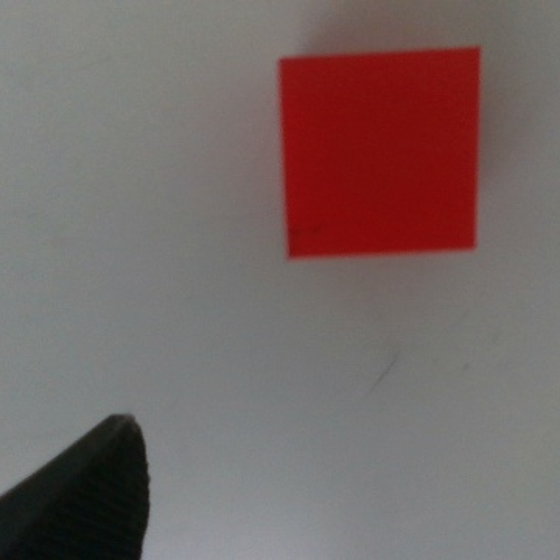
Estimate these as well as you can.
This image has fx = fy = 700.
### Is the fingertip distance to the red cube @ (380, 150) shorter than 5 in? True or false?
true

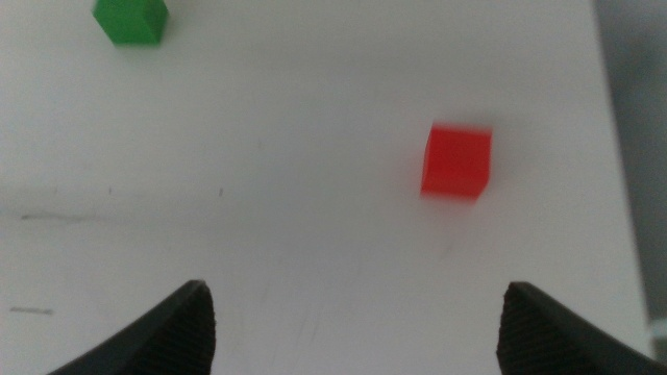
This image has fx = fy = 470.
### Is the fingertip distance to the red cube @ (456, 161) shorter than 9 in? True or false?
false

